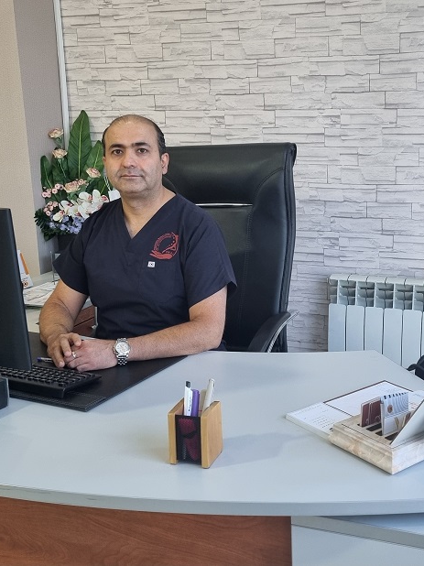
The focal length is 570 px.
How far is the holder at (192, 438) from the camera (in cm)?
97.3
